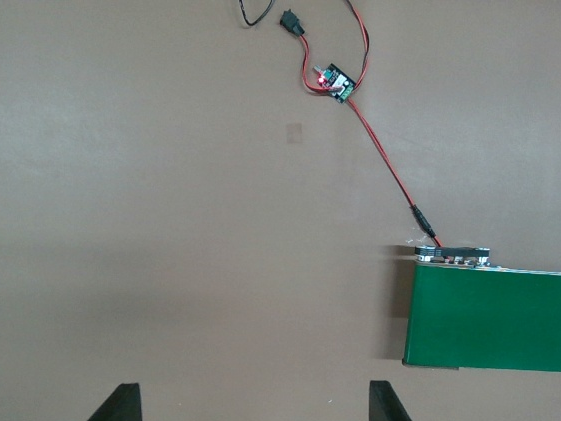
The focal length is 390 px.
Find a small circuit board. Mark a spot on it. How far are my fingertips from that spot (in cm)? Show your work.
Where the fingertips would meet: pixel (257, 390), depth ≈ 16.4 cm
Small circuit board: pixel (333, 79), depth ≈ 56.3 cm
Forward = object depth − fingertip depth = 56.3 − 16.4 = 39.9 cm
Right of the fingertips ≈ 8.5 cm
Down from the fingertips ≈ -30.3 cm
Straight-line distance = √(forward² + right² + down²) = √(39.9² + 8.5² + (-30.3)²) = 50.8 cm
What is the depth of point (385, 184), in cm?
59.8
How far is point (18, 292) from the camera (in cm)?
60.5
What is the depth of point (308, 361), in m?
0.635
